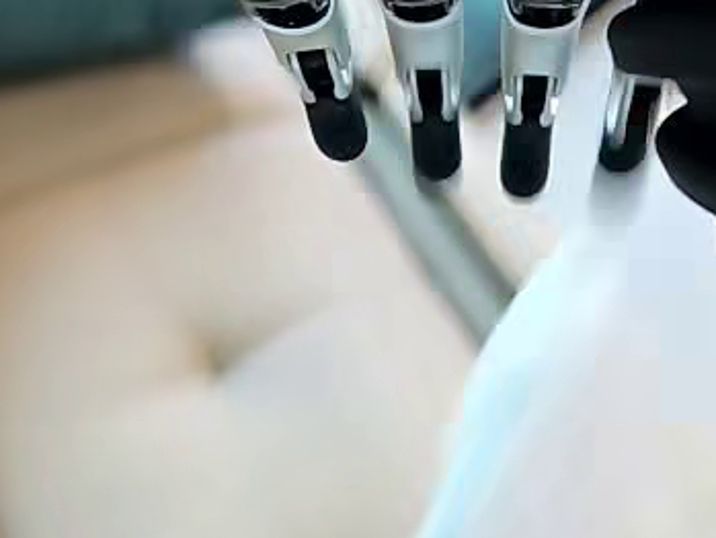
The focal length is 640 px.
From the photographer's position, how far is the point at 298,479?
0.438 meters

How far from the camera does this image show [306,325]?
49.4cm

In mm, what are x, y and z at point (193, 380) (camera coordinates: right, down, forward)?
(-112, 79, 474)

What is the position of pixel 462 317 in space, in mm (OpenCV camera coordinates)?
(88, 40, 529)

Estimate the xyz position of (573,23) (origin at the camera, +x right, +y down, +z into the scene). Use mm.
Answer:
(48, -56, 140)

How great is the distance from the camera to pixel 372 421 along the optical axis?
0.457 meters

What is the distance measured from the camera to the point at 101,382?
474mm

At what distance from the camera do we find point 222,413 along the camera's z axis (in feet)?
1.515

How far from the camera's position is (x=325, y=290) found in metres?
0.511

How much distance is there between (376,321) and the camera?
50.1 centimetres

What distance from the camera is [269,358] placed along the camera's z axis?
18.94 inches

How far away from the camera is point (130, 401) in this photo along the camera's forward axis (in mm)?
467
